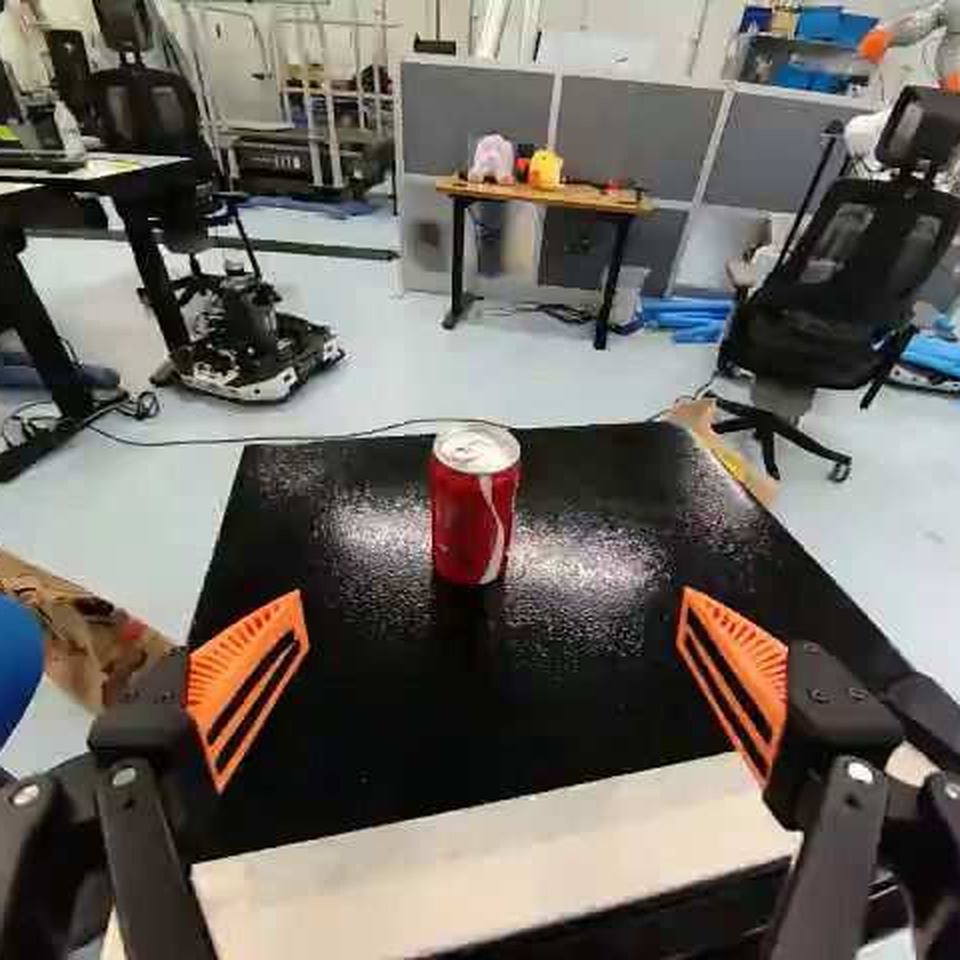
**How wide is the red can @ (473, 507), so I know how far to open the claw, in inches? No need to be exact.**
2 in.

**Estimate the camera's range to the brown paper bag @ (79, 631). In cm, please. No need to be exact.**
89 cm.

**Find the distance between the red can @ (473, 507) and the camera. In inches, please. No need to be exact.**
12 in.

